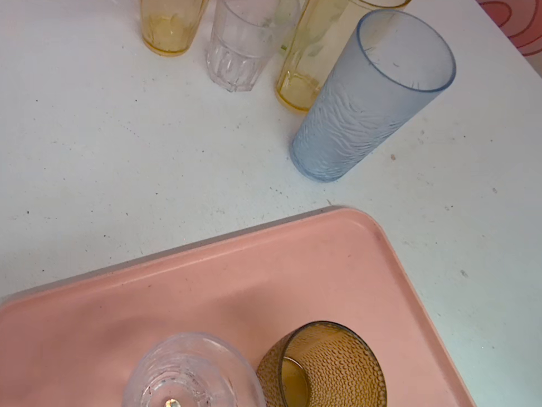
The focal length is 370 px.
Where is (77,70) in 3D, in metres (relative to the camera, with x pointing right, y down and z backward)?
(-0.211, -0.138, -0.378)

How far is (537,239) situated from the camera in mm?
510

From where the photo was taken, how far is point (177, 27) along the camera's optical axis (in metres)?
0.40

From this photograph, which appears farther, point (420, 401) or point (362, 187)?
point (362, 187)

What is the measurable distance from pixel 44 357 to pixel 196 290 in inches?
5.31

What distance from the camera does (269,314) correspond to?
341 mm

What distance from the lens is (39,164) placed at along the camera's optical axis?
31.6 cm

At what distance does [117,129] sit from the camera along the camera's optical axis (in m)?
0.37

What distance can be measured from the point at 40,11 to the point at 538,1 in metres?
0.73

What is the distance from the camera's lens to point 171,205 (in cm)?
35.2

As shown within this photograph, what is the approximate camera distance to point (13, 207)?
28.9 cm

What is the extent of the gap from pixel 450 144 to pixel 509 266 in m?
0.15

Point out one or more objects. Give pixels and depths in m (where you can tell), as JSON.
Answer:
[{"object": "tall pale blue glass", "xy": [374, 92]}, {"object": "orange glass", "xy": [174, 0]}, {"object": "salmon-pink tray", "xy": [269, 266], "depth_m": 0.361}]

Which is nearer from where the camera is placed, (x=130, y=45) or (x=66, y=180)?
(x=66, y=180)

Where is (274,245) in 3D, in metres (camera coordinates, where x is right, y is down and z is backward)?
(0.000, 0.038, -0.374)

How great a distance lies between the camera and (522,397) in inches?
16.07

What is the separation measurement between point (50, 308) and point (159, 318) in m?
0.09
